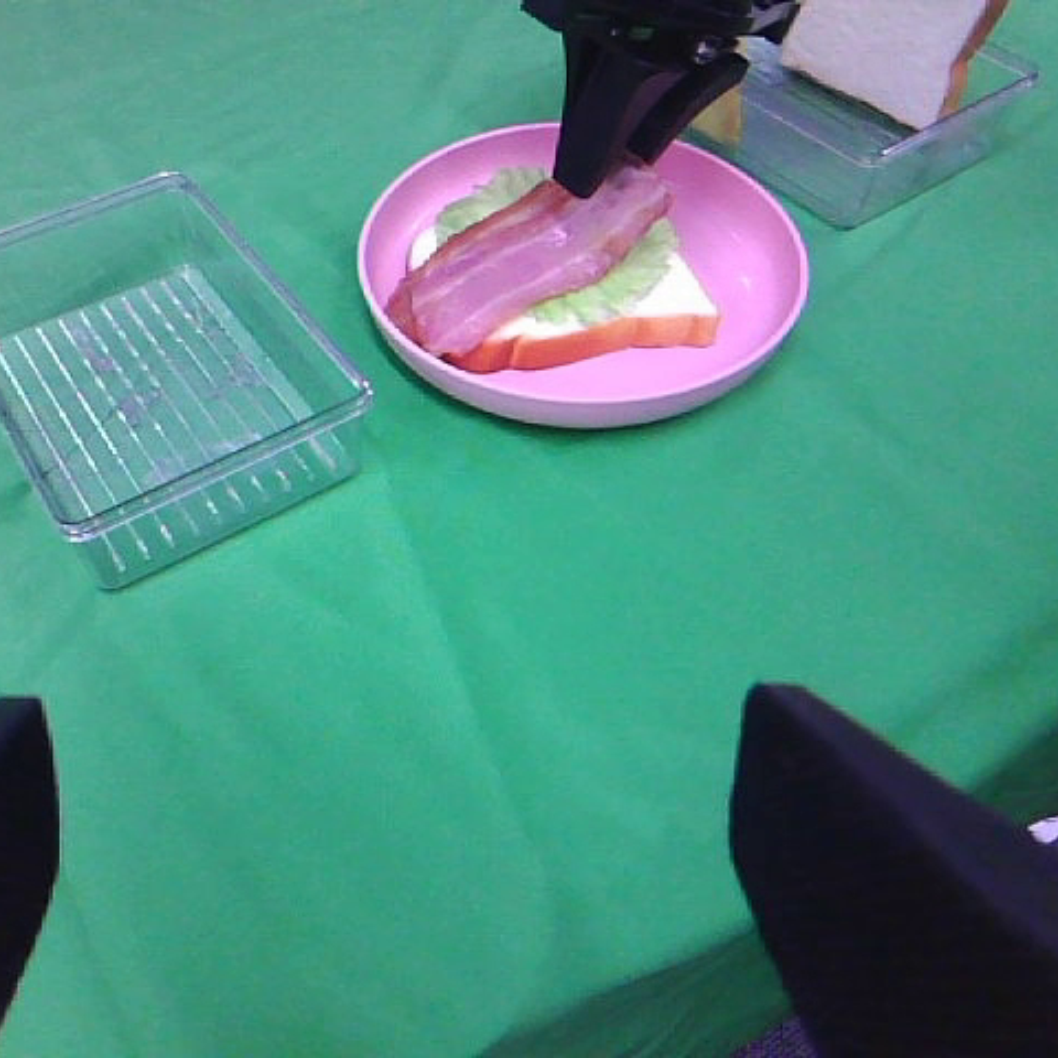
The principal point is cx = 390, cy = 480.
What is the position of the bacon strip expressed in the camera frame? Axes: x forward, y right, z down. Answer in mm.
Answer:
514, 72, -110
